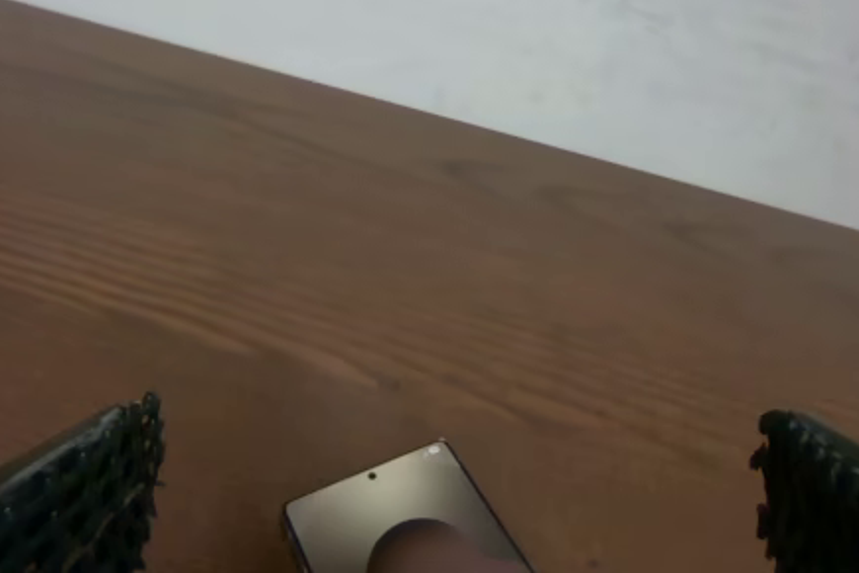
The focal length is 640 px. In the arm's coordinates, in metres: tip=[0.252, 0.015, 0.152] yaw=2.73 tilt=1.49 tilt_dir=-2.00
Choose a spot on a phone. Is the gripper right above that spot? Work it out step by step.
Phone: at (401, 520)
Spot straight below the gripper: below the image
Error right in the image ≈ 0.011 m
Error up in the image ≈ 0.090 m
Image right, in the arm's axes = (cos(yaw), sin(yaw)) = (cos(2.73), sin(2.73)) = (-0.916, 0.400)
Image up, in the arm's axes = (-sin(yaw), cos(yaw)) = (-0.400, -0.916)
Move = error right × image right + error up × image up = 0.011 × (-0.916, 0.400) + 0.090 × (-0.400, -0.916) = (-0.046, -0.078) m
New position = tip + move = (0.252, 0.015) + (-0.046, -0.078) = (0.206, -0.063) m
Length of the move = √((-0.046)² + (-0.078)²) = 0.091 m
Lined up (within 0.02 m)? 0.091 ≥ 0.02, so no
